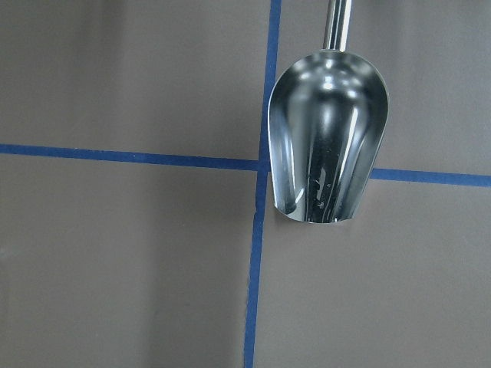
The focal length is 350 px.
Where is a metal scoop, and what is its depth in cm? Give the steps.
Position in the image: (330, 101)
Edges: (268, 111), (387, 111)
Size in pixels = 387 - 268 = 119 px
True size ~ 9.5 cm
Depth = focal length * true size / size in pixels = 350 * 9.5 / 119 = 27.9 cm
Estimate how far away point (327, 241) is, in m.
0.328
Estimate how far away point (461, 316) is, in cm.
31.6
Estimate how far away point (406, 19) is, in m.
0.321
